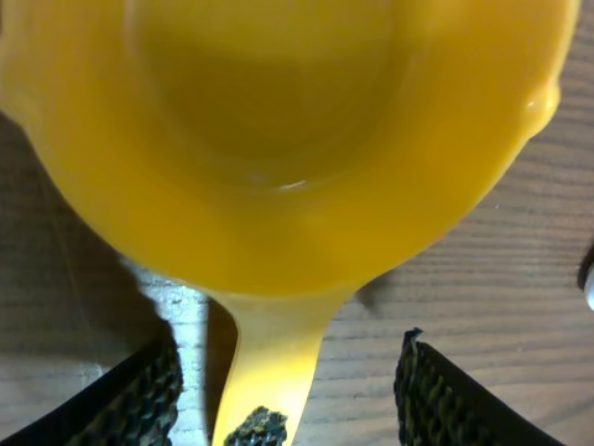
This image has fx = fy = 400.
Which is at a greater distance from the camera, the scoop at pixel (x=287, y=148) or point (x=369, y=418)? point (x=369, y=418)
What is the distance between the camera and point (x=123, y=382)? about 7.1 cm
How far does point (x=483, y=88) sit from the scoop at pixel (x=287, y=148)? about 3.5 cm
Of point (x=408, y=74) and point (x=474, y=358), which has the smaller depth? point (x=408, y=74)
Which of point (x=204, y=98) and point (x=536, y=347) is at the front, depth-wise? point (x=204, y=98)
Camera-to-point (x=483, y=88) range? about 6.5 cm
